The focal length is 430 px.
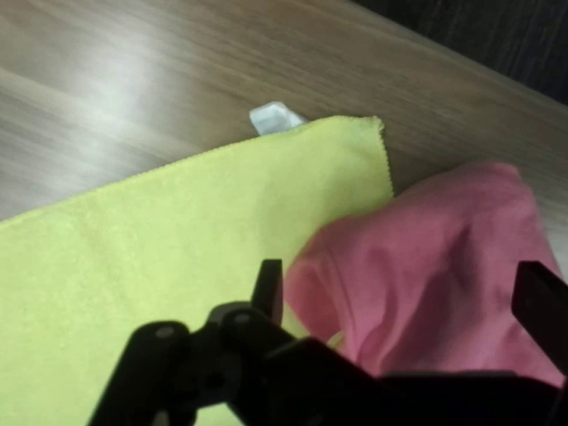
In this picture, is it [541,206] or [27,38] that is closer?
[27,38]

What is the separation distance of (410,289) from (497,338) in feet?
0.154

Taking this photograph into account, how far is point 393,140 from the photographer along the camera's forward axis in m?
0.245

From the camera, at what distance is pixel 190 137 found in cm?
23.8

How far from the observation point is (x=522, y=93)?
0.810 feet

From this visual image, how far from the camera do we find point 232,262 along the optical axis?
9.35 inches

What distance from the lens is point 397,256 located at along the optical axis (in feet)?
0.653

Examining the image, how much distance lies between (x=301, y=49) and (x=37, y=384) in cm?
22.3

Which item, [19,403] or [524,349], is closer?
[524,349]

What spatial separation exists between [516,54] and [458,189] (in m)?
0.983

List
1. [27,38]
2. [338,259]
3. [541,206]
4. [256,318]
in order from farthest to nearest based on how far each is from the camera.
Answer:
1. [541,206]
2. [27,38]
3. [338,259]
4. [256,318]

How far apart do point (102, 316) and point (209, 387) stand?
14.1cm

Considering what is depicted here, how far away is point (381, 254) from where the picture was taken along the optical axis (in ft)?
0.649

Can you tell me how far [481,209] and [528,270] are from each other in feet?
0.213

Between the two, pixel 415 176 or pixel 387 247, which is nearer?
pixel 387 247

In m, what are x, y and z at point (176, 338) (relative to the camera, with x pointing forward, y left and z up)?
(0.106, 0.026, -0.030)

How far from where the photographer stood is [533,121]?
9.75 inches

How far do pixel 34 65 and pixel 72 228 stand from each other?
0.277ft

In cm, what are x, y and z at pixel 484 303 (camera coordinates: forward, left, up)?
(19.5, -9.3, -4.2)

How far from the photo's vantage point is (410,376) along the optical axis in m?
0.096

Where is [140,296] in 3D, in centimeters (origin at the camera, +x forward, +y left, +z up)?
(23.4, 7.5, -4.4)

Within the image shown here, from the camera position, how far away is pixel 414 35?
24.2 cm

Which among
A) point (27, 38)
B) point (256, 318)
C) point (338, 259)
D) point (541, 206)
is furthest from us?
point (541, 206)
